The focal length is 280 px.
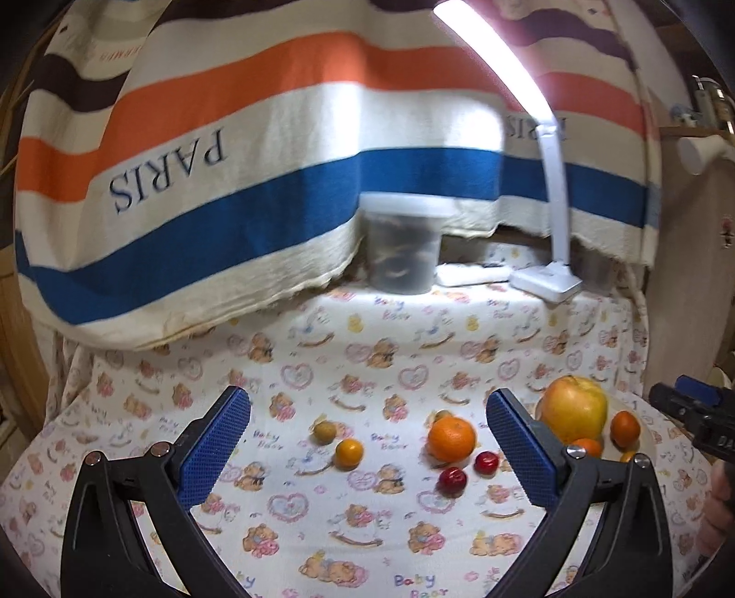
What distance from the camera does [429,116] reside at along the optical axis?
276 mm

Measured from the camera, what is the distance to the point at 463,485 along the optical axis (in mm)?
207

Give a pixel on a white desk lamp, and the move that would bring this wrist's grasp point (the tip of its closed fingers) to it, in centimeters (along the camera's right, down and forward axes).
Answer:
(546, 280), offset (23.8, -6.9, 18.5)

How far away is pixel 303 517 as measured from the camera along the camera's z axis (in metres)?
0.184

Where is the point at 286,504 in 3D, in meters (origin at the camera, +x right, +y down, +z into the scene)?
(-0.069, 0.171, 0.195)

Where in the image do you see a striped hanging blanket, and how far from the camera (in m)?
(229, 184), 0.206 m

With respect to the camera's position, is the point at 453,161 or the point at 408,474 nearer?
the point at 408,474

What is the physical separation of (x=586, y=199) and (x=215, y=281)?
0.447 metres

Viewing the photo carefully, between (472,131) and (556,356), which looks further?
(556,356)

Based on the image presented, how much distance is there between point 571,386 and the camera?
236mm

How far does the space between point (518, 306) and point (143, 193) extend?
0.419m

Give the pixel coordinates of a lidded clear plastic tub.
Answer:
(402, 248)

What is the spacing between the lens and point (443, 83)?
248 millimetres

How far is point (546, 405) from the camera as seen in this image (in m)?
0.250

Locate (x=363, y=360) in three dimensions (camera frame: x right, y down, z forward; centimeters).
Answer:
(-0.3, 5.8, 30.1)

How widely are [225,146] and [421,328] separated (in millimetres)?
263

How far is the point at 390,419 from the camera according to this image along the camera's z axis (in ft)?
1.010

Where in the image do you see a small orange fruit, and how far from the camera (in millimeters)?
(347,453), 240 millimeters

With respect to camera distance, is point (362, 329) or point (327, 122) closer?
point (327, 122)

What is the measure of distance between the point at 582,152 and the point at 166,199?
479 millimetres

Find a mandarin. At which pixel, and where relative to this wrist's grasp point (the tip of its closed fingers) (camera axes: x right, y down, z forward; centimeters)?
[451, 438], offset (8.2, 9.0, 11.0)

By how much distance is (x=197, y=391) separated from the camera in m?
0.284
